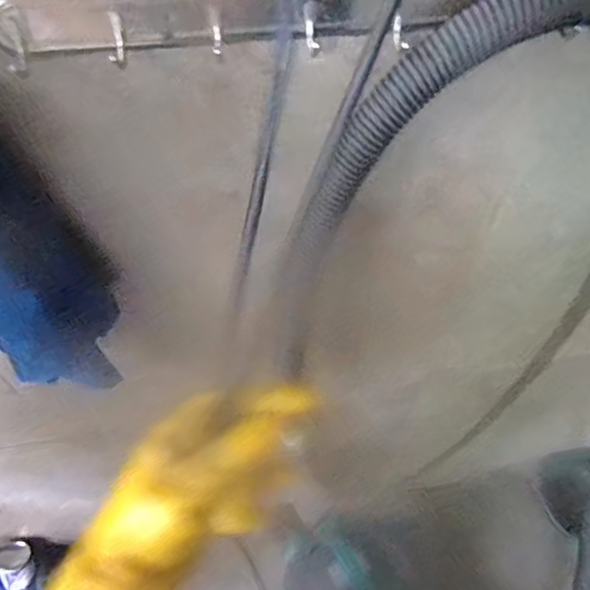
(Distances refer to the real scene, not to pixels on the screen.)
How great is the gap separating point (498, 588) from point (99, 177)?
110.3cm

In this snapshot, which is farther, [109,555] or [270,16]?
[270,16]

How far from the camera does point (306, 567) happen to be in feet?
2.793

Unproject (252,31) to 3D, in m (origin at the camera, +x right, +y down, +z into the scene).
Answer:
(-0.030, -0.187, 0.385)

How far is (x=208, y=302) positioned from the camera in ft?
1.916

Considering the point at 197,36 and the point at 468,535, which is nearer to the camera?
the point at 197,36

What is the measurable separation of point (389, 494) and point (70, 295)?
758mm

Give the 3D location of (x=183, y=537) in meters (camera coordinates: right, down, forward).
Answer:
(-0.061, 0.135, 0.280)

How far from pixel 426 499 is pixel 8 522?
0.853m

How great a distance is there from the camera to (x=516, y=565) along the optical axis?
110.9 cm

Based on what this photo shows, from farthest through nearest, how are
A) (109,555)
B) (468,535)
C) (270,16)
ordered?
(468,535), (270,16), (109,555)

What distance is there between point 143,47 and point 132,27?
1.5 centimetres

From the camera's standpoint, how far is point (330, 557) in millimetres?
860

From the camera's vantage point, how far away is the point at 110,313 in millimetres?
549

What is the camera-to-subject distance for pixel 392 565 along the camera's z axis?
3.075 ft

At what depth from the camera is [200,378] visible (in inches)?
29.49

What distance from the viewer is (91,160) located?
447 millimetres

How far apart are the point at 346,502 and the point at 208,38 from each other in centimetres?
81.7

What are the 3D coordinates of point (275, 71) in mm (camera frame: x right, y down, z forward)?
(-15, -168, 405)

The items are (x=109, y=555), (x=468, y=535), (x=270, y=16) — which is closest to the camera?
(x=109, y=555)

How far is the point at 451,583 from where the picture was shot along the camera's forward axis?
1.003m

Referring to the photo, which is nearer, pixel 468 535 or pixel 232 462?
pixel 232 462

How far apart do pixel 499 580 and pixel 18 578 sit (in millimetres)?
1014
